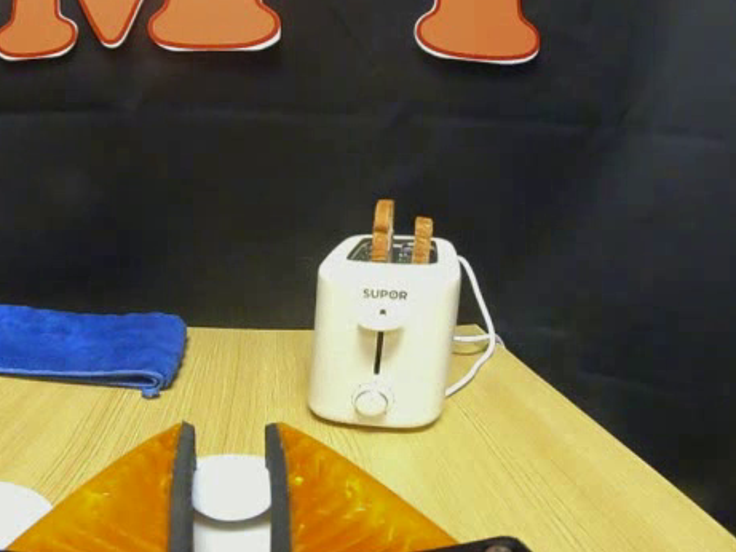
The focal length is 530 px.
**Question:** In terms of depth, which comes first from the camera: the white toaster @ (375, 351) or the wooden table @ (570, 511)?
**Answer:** The wooden table

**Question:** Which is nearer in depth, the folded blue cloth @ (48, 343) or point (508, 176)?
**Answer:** The folded blue cloth @ (48, 343)

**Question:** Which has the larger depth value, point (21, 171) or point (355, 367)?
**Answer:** Point (21, 171)

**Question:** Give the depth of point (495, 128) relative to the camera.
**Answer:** 58.7 centimetres

